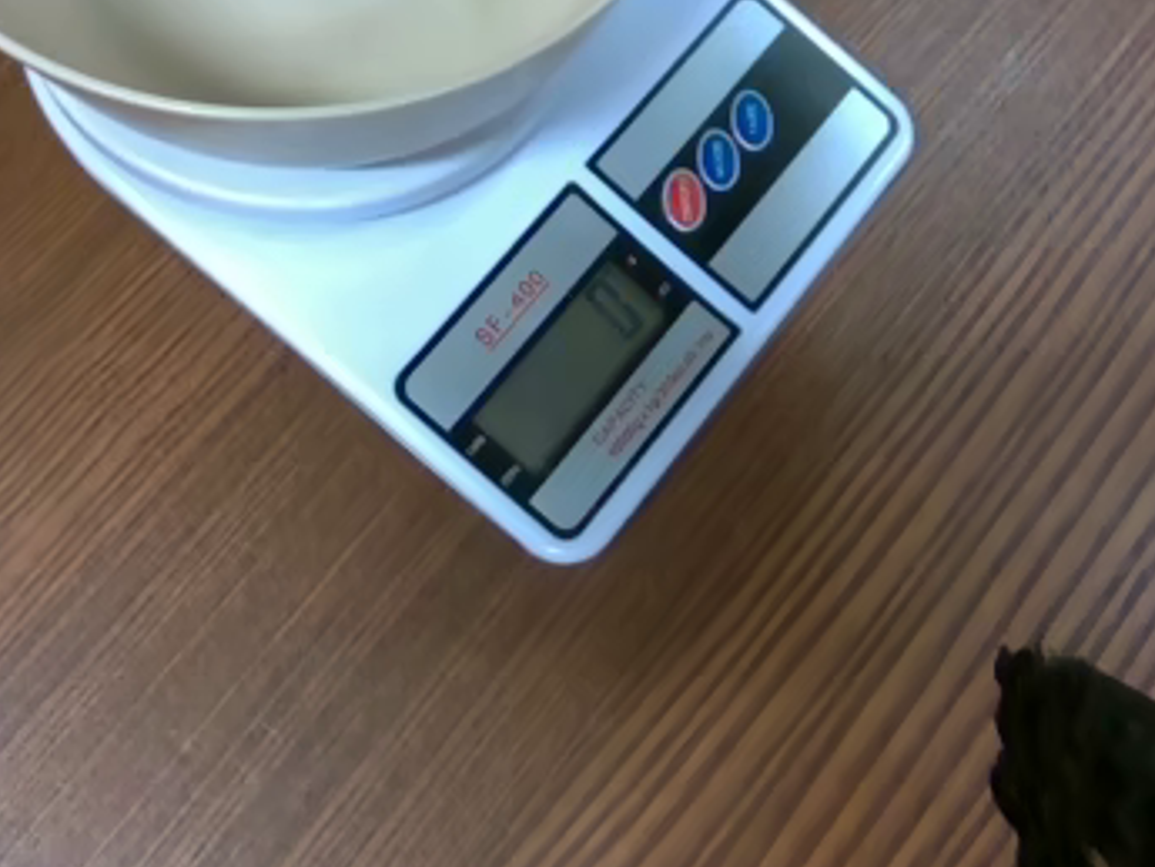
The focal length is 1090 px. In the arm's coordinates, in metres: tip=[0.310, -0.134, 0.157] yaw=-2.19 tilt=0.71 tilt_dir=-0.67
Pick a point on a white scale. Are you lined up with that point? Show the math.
White scale: at (537, 282)
Where the gripper would land if lowered straight down: (480, 638)
Gap right in the picture ≈ 0.012 m
Gap up in the picture ≈ 0.083 m
Picture right, in the arm's axes = (cos(yaw), sin(yaw)) = (cos(-2.19), sin(-2.19)) = (-0.580, -0.814)
Picture up, in the arm's axes = (-sin(yaw), cos(yaw)) = (0.814, -0.580)
Move = gap right · picture right + gap up · picture up = 0.012 · (-0.580, -0.814) + 0.083 · (0.814, -0.580) = (0.061, -0.058) m
Goal = tip + move = (0.310, -0.134) + (0.061, -0.058) = (0.371, -0.192) m
Distance to move = √(0.061² + (-0.058)²) = 0.084 m
Lined up (within 0.02 m)? 0.084 ≥ 0.02, so no
